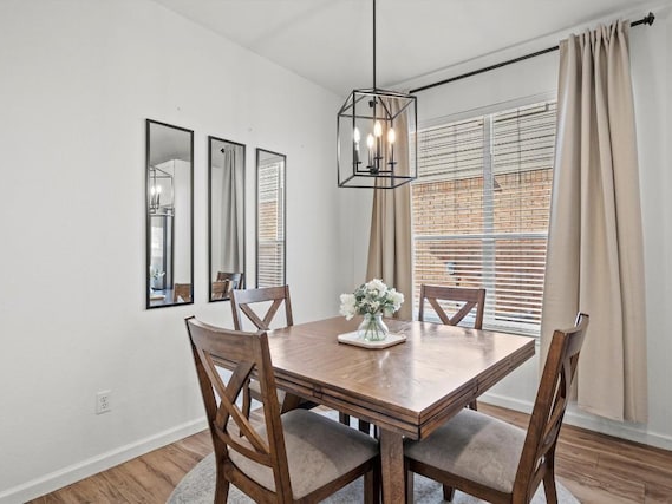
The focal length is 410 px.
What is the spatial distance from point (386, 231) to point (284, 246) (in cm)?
90

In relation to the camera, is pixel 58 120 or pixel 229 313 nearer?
pixel 58 120

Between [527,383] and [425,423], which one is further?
[527,383]

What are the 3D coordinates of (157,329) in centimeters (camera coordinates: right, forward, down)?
(-107, 248, 47)

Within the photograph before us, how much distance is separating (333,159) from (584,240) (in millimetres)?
2164

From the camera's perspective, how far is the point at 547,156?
2889 millimetres

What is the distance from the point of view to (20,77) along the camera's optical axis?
196cm

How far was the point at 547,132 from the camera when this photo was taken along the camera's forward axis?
114 inches

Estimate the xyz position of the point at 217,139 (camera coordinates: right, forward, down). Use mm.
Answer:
(-806, 2817, -767)

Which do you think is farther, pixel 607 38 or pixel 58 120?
pixel 607 38

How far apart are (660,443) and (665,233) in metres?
1.26

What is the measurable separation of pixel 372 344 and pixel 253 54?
7.77 ft

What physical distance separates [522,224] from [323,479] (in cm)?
239

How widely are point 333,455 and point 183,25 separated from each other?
2.62 metres

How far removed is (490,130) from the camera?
3.17m

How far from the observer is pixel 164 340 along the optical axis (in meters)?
2.52

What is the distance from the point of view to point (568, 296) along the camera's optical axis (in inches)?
103

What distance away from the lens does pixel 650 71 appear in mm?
2457

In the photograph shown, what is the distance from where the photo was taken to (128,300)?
2.35 meters

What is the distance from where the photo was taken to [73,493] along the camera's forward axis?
2.02 m

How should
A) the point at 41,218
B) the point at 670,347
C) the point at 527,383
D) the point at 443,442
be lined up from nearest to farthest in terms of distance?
the point at 443,442, the point at 41,218, the point at 670,347, the point at 527,383

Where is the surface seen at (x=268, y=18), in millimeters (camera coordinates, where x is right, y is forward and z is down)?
(-427, 2616, -1488)

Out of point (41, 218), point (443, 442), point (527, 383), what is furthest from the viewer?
point (527, 383)
